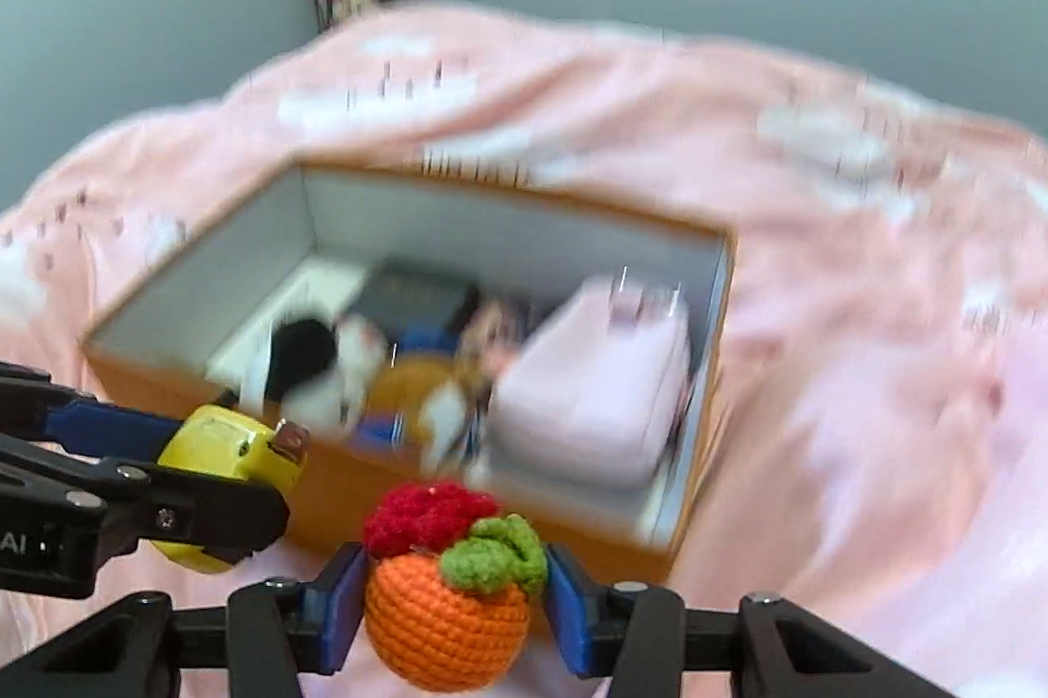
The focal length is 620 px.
the crocheted orange, width
[millimetres] -> 36 millimeters
What's the distance to the crocheted orange from the camera position, in millimetres? -> 121 millimeters
